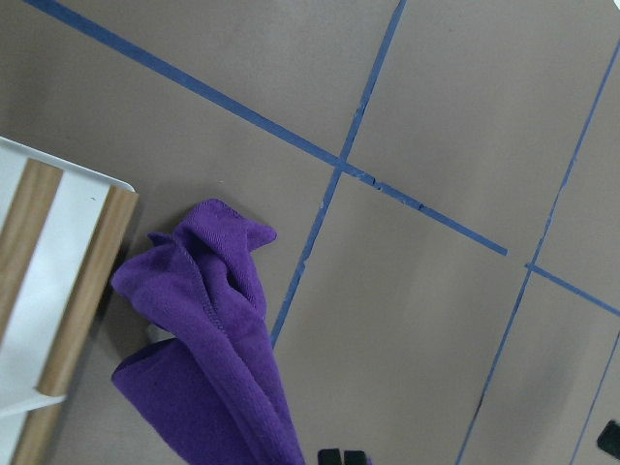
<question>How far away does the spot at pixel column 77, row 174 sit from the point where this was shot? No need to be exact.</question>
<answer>Looks like 0.32 m.</answer>
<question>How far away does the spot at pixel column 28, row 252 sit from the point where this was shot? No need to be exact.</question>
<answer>Looks like 0.20 m.</answer>
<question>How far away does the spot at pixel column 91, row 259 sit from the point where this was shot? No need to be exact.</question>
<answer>Looks like 0.25 m.</answer>
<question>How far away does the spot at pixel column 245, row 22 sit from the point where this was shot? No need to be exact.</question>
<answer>Looks like 0.37 m.</answer>
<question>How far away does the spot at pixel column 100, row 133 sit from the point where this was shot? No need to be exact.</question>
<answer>Looks like 0.33 m.</answer>
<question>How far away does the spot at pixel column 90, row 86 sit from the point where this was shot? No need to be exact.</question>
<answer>Looks like 0.32 m.</answer>
